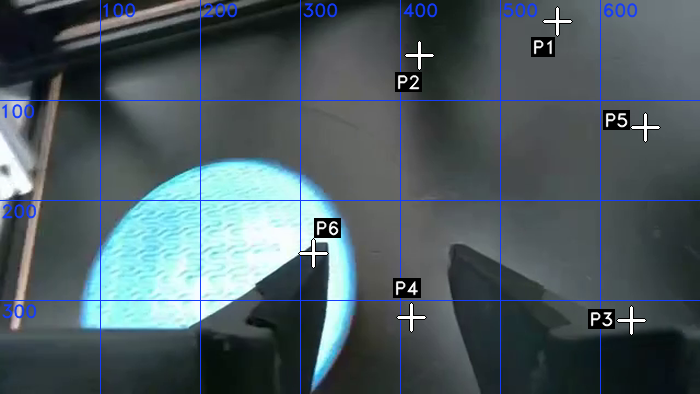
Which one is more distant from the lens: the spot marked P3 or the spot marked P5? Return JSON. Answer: {"answer": "spot marked P5"}
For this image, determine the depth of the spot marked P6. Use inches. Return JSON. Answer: {"answer_in": 3.8}
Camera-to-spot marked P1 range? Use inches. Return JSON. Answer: {"answer_in": 11.2}
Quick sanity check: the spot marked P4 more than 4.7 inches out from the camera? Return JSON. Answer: {"answer": true}
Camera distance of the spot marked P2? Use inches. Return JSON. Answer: {"answer_in": 11.3}
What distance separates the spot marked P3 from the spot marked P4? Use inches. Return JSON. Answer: {"answer_in": 4.7}
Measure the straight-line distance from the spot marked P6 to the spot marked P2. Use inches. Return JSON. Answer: {"answer_in": 9.5}
